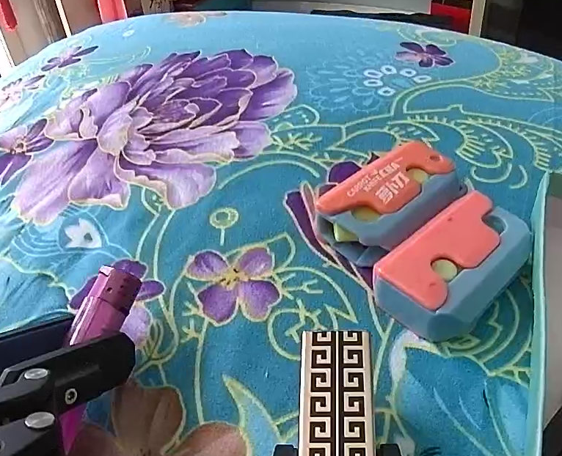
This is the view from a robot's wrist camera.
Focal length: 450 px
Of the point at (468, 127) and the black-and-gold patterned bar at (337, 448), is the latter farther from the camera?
no
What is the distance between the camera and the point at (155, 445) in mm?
137 mm
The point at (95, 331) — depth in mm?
148 mm
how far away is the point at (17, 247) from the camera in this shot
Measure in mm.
223 mm
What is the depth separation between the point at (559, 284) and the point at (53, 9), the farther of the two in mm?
1095 mm
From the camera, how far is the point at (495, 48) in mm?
327 mm
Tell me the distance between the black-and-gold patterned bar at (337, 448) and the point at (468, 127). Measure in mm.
214 mm
